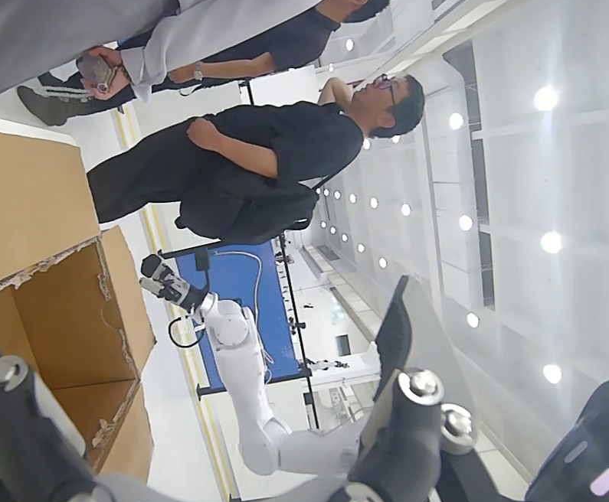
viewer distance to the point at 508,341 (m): 4.6
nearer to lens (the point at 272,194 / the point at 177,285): point at 177,285
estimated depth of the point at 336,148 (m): 1.3
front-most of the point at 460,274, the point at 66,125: point at 66,125
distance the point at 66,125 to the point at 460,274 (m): 4.7
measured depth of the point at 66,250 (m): 0.4
